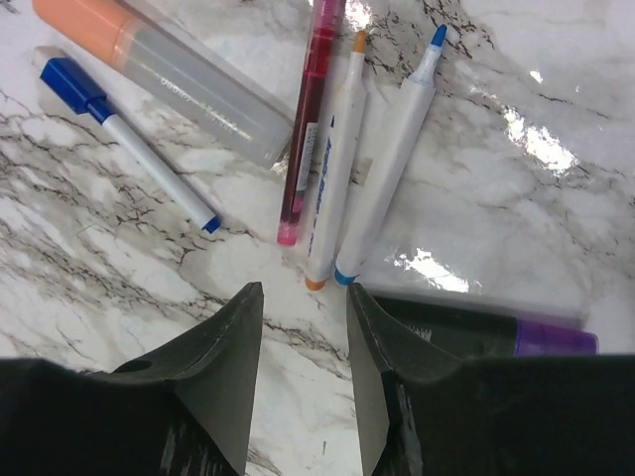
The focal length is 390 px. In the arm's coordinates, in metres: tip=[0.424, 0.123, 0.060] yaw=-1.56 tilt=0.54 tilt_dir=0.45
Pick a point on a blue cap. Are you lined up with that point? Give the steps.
Blue cap: at (340, 278)
Going straight down, the gripper lands at: (325, 255)
Offset right in the image ≈ 0.008 m
Offset up in the image ≈ -0.010 m
Image right, in the arm's axes = (cos(yaw), sin(yaw)) = (cos(-1.56), sin(-1.56)) = (0.011, -1.000)
Image up, in the arm's axes = (-sin(yaw), cos(yaw)) = (1.000, 0.011)
Move = offset right × image right + offset up × image up = 0.008 × (0.011, -1.000) + (-0.010) × (1.000, 0.011) = (-0.010, -0.008) m
Goal = tip + move = (0.424, 0.123) + (-0.010, -0.008) = (0.414, 0.115) m
Distance to move = √((-0.010)² + (-0.008)²) = 0.013 m
Lined up (within 0.02 m)? 0.013 < 0.02, so yes
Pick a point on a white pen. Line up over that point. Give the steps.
White pen: at (404, 119)
Going straight down, the gripper lands at: (325, 255)
Offset right in the image ≈ 0.033 m
Offset up in the image ≈ 0.061 m
Image right, in the arm's axes = (cos(yaw), sin(yaw)) = (cos(-1.56), sin(-1.56)) = (0.011, -1.000)
Image up, in the arm's axes = (-sin(yaw), cos(yaw)) = (1.000, 0.011)
Move = offset right × image right + offset up × image up = 0.033 × (0.011, -1.000) + 0.061 × (1.000, 0.011) = (0.061, -0.032) m
Goal = tip + move = (0.424, 0.123) + (0.061, -0.032) = (0.485, 0.091) m
Distance to move = √(0.061² + (-0.032)²) = 0.069 m
Lined up before the move (within 0.02 m)? 0.069 ≥ 0.02, so no
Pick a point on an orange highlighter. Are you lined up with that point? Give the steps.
Orange highlighter: at (109, 30)
Going straight down, the gripper lands at: (325, 255)
Offset right in the image ≈ -0.085 m
Offset up in the image ≈ 0.095 m
Image right, in the arm's axes = (cos(yaw), sin(yaw)) = (cos(-1.56), sin(-1.56)) = (0.011, -1.000)
Image up, in the arm's axes = (-sin(yaw), cos(yaw)) = (1.000, 0.011)
Move = offset right × image right + offset up × image up = -0.085 × (0.011, -1.000) + 0.095 × (1.000, 0.011) = (0.094, 0.086) m
Goal = tip + move = (0.424, 0.123) + (0.094, 0.086) = (0.518, 0.209) m
Distance to move = √(0.094² + 0.086²) = 0.127 m
Lined up (within 0.02 m)? 0.127 ≥ 0.02, so no
